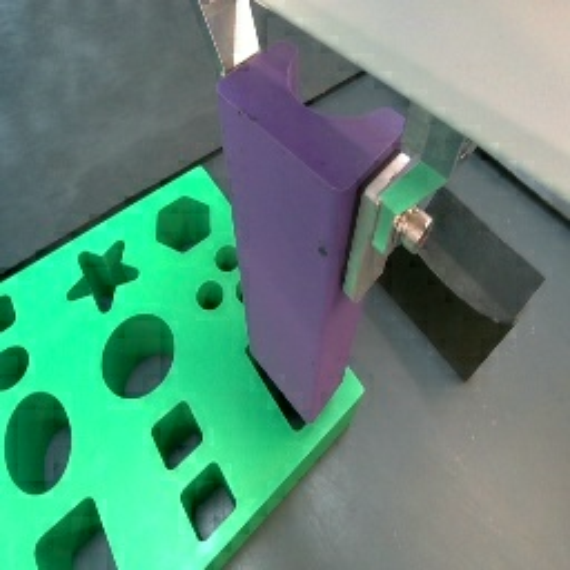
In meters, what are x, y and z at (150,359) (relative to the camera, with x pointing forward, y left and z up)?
(0.307, 0.113, -0.048)

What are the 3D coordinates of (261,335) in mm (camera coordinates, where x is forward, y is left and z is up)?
(207, 10, -21)

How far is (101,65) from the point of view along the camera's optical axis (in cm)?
36.1

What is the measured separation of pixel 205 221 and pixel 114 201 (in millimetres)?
116

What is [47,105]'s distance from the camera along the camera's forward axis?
0.343 metres

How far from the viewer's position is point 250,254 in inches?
6.53

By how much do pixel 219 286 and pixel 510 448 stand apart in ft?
0.864

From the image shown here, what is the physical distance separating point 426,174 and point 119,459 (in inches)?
8.62

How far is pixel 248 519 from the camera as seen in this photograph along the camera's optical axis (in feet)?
0.698

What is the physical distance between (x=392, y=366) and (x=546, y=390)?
139 millimetres

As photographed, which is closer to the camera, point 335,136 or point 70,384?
point 335,136

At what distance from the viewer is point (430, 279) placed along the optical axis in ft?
0.986

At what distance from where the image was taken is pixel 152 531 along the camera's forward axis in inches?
8.13

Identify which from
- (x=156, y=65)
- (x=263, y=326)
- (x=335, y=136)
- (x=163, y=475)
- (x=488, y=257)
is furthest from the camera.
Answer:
(x=156, y=65)

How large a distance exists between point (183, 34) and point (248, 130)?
0.342m

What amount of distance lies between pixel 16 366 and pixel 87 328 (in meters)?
0.061

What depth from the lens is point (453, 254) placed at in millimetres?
368

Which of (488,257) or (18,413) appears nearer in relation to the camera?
(18,413)

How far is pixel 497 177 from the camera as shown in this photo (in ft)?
1.447

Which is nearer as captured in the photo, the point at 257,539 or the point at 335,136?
the point at 335,136

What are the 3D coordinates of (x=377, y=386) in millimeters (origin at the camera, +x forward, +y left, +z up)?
(308, -88, -66)

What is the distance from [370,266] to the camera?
0.127 m

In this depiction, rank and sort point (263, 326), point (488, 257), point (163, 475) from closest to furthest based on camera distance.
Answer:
point (263, 326) < point (163, 475) < point (488, 257)
